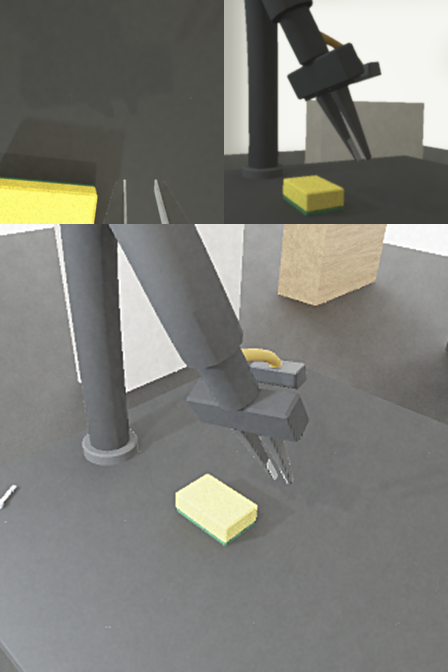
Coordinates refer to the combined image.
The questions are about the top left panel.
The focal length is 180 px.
Relative to my fingertips, how far to the side is the sponge (cm)? Answer: Roughly 8.4 cm to the left.
Quick check: fingertips to the sponge, along the approach axis, how far (cm)? Answer: It's 1.9 cm.
Wrist camera view: which way, up or down, to aim the gripper at the sponge? Answer: Down, in its own frame.
